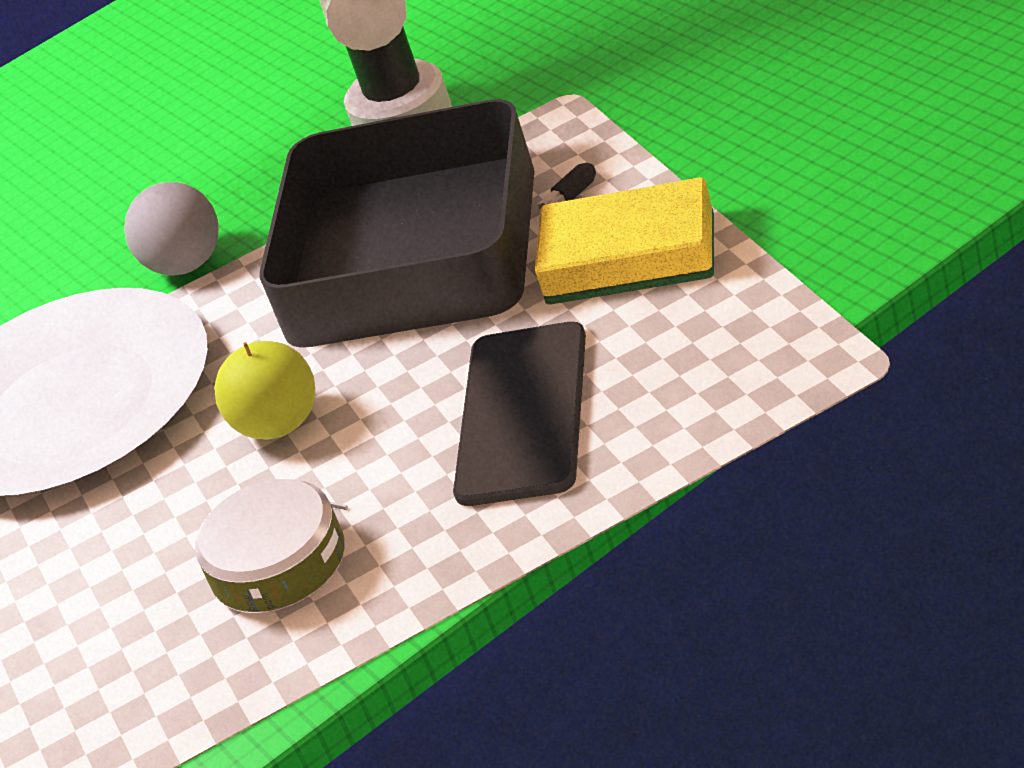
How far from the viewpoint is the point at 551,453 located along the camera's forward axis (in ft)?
4.36

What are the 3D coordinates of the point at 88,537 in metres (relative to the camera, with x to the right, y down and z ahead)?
(-0.267, 0.097, 1.396)

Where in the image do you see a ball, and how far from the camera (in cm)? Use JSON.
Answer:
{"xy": [171, 228], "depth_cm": 154.9}

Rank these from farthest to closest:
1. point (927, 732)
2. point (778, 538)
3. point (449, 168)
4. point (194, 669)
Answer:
point (778, 538) → point (927, 732) → point (449, 168) → point (194, 669)

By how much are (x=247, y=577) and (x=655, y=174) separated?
443 millimetres

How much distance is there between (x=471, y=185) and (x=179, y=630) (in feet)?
1.41

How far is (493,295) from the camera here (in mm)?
1451

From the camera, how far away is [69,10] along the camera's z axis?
410.2cm

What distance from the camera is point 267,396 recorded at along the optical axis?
1384 mm

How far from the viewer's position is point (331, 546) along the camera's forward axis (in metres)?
1.30

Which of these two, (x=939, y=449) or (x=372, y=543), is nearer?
(x=372, y=543)

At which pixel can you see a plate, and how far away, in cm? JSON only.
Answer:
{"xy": [91, 381], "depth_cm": 151.7}

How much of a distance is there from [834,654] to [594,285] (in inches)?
42.98

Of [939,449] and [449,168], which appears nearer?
[449,168]

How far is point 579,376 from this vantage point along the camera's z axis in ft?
4.52

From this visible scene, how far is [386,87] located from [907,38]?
379 mm

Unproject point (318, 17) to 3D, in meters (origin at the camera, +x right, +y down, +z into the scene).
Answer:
(-0.160, -0.304, 1.837)

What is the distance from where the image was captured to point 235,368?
1.39m

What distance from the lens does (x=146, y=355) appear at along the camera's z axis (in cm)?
152.2
